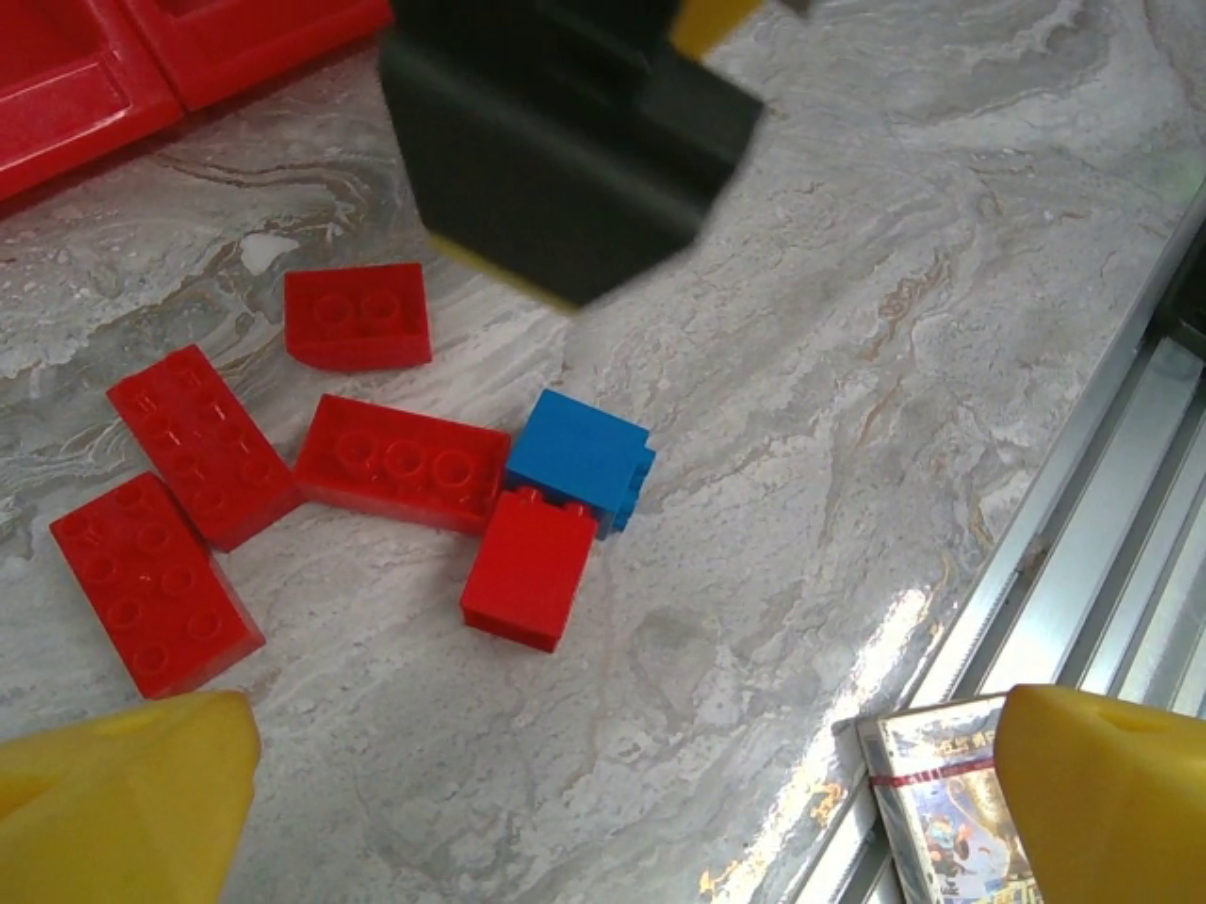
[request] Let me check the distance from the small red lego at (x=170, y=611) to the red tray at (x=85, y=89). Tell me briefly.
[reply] Close to 7.5 inches.
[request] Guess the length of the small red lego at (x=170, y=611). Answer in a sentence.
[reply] My estimate is 2.6 inches.
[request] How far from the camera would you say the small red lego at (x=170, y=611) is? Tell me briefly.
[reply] Somewhere near 8.5 inches.
